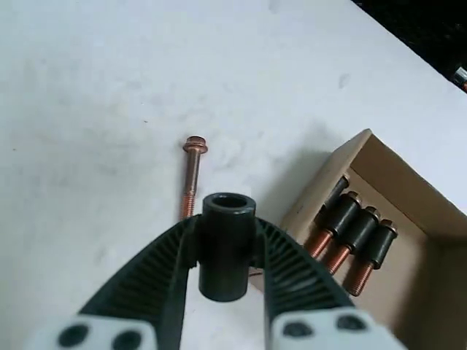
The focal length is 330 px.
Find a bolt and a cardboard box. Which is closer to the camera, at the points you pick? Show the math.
Bolt: at (195, 146), depth: about 25.7 cm
Cardboard box: at (416, 295), depth: about 29.1 cm
Depths: 25.7 < 29.1
Closer: bolt
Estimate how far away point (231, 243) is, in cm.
11.9
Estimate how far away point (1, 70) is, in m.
0.244
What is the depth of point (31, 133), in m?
0.236
